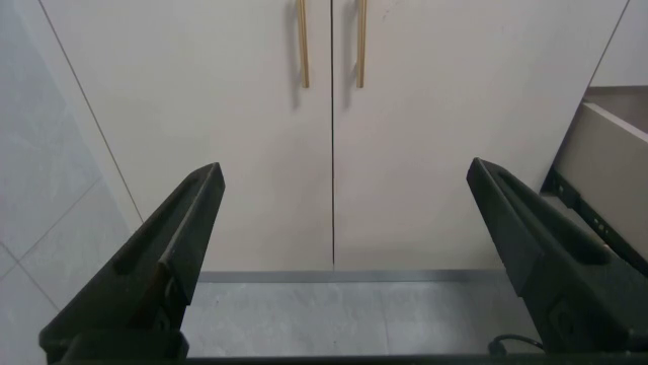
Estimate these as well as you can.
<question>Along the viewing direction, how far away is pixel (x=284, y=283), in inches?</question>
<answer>The camera is 33.4 inches from pixel (x=284, y=283).</answer>
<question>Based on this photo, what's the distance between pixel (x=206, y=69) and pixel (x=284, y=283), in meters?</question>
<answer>I get 0.569 meters.</answer>
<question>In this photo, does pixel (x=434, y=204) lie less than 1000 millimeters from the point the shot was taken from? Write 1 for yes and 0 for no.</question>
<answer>1</answer>
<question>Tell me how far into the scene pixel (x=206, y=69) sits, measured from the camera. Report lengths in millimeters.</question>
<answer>Looks like 469 millimeters.</answer>
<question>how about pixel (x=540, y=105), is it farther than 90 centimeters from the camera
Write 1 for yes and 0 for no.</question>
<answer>0</answer>
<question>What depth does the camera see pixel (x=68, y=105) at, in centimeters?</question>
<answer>I'd say 50.2 centimeters.</answer>
